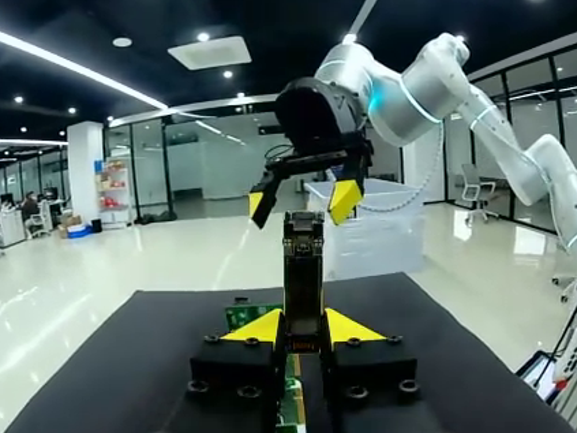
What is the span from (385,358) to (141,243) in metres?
4.670

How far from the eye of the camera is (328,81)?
0.367 meters

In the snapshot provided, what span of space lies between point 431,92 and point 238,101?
18.322ft

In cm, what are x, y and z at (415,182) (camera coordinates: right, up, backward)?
(241.4, 64.2, -508.3)

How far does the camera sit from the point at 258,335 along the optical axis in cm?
9.6

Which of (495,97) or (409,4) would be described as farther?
(495,97)

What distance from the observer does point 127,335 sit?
0.458 m

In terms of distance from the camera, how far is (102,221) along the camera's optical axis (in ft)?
16.631

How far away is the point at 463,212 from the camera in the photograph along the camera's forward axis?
4840 millimetres

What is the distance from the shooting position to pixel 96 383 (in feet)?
1.017

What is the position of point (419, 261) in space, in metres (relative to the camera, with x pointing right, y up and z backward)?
(1.213, -0.432, -2.463)

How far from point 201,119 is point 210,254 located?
128.58 inches

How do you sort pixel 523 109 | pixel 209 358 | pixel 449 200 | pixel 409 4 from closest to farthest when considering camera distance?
pixel 209 358 → pixel 409 4 → pixel 523 109 → pixel 449 200

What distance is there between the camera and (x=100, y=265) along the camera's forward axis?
3148mm

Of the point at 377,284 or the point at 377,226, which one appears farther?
the point at 377,226

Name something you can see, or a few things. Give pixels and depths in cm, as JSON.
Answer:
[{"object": "optical module", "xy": [302, 260], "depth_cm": 11.6}]

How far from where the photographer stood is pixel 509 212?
383.4 centimetres

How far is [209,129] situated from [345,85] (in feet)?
18.493
